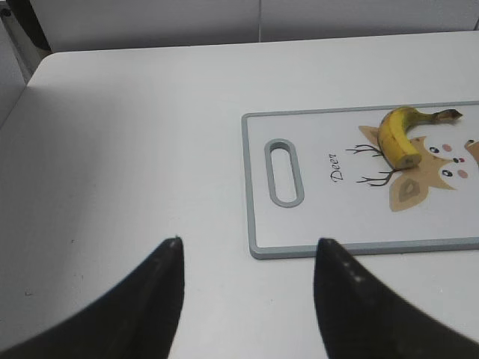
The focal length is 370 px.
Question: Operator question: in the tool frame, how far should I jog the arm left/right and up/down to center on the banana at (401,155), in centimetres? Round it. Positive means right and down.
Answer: [18, 6]

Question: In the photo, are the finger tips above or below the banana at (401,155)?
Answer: below

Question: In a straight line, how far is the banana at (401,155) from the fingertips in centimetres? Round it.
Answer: 36

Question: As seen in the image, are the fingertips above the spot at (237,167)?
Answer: no

